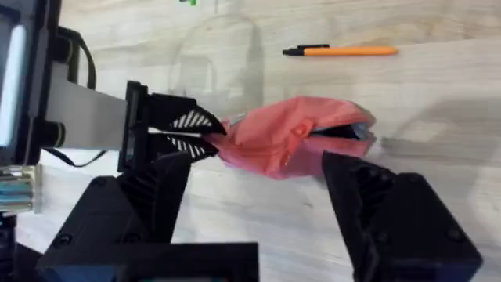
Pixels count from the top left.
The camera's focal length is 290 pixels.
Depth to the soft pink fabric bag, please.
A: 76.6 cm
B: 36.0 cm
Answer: B
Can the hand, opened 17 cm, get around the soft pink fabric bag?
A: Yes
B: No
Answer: A
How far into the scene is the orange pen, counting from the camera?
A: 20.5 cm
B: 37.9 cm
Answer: B
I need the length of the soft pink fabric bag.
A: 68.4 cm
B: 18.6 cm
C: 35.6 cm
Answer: B
